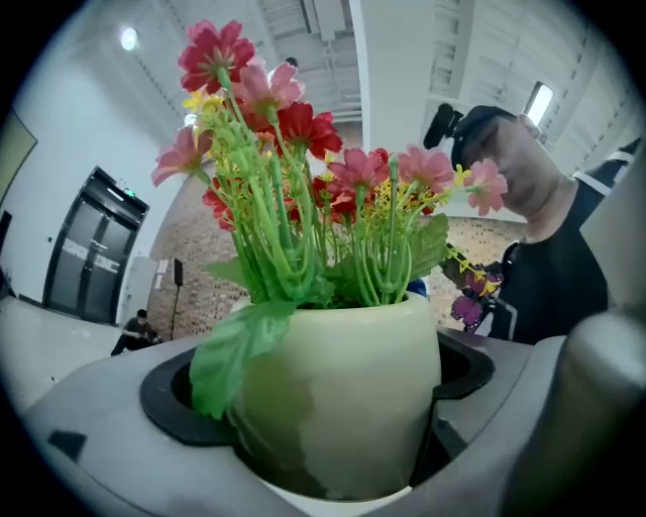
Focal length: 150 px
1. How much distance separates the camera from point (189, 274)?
2101 millimeters
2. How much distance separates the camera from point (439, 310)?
1326 millimeters
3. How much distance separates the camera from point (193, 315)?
1799 millimeters
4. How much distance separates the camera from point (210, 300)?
1843 millimeters
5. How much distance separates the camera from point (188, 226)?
2578 millimeters
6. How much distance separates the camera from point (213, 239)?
2251 millimeters
